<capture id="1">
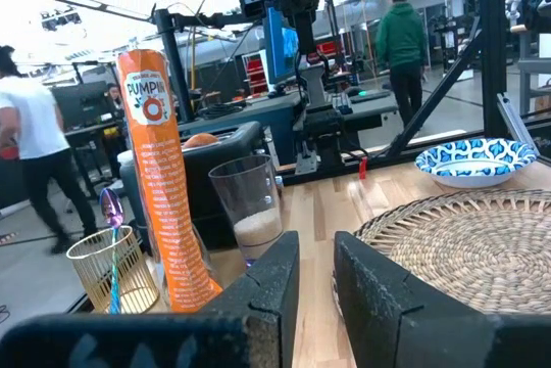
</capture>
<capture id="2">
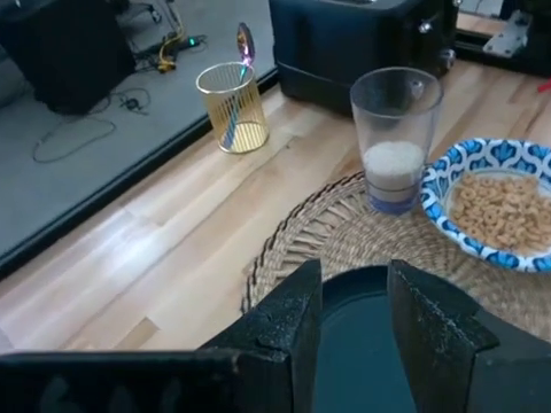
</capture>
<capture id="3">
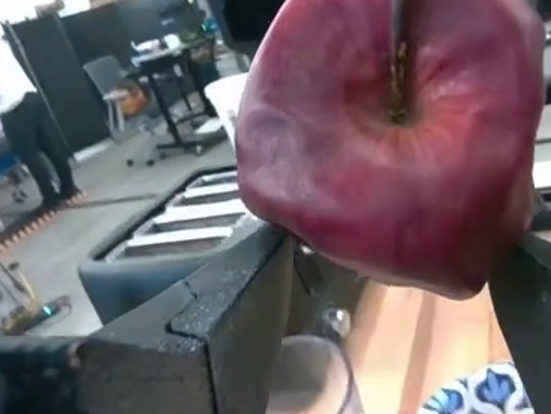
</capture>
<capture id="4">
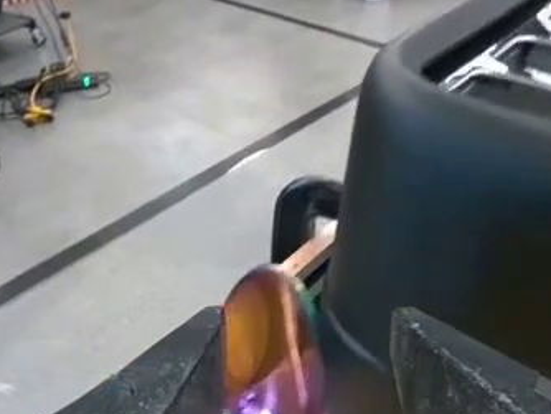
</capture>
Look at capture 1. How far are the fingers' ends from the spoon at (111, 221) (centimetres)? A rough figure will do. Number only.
42

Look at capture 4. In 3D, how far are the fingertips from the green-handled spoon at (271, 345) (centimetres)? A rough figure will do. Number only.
1

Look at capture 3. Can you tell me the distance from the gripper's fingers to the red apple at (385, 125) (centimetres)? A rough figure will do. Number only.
3

